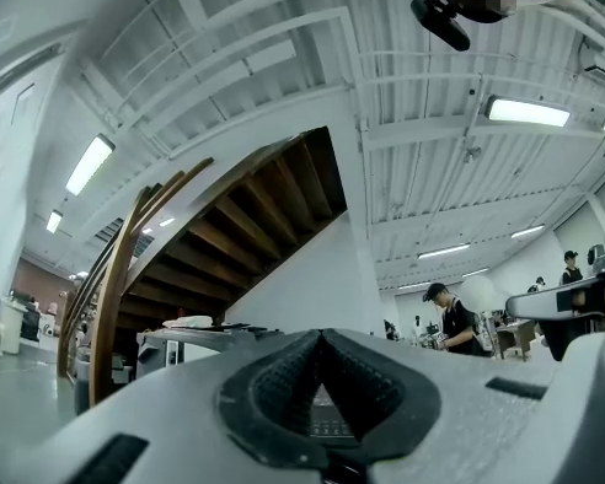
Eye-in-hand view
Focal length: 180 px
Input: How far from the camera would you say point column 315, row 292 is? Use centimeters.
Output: It's roughly 208 centimeters from the lens.
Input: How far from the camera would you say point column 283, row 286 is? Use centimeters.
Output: It's roughly 220 centimeters from the lens.
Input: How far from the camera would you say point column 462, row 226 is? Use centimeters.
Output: It's roughly 299 centimeters from the lens.
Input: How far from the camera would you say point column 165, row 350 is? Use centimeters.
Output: It's roughly 78 centimeters from the lens.
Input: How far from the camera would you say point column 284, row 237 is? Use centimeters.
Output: It's roughly 210 centimeters from the lens.
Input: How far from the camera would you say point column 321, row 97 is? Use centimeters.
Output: It's roughly 103 centimeters from the lens.
